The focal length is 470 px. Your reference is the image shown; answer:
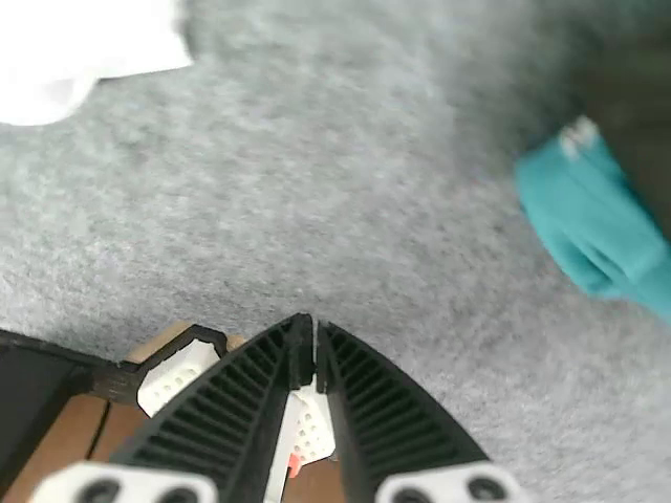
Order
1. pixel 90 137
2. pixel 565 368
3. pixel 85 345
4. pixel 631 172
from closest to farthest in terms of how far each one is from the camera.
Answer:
pixel 631 172 → pixel 90 137 → pixel 565 368 → pixel 85 345

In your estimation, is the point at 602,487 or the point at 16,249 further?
the point at 602,487

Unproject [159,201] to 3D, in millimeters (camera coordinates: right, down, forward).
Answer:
(-74, -20, 188)

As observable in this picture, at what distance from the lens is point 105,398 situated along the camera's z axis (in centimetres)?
28.5

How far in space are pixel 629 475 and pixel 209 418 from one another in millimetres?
274

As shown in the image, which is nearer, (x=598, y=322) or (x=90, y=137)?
(x=90, y=137)

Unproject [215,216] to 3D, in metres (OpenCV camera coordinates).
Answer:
(-0.052, -0.014, 0.189)

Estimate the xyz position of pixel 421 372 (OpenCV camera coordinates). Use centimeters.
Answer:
(3.8, 6.0, 23.4)

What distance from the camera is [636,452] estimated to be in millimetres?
253

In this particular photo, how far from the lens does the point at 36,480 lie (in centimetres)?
24.3

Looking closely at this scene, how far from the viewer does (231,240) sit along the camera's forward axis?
196 mm

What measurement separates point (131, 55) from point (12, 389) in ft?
0.633

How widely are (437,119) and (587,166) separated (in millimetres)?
47

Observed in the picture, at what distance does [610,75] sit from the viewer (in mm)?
106

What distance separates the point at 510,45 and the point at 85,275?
20.1 cm

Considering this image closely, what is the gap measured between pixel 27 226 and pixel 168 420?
0.535ft

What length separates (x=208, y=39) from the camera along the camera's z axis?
0.478 feet

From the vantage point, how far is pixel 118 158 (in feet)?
0.583

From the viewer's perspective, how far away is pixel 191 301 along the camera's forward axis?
8.76 inches

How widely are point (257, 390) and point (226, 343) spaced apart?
0.489ft

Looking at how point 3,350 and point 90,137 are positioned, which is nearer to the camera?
point 90,137

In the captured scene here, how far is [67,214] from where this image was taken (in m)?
0.199

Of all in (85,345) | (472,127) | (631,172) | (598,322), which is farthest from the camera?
(85,345)
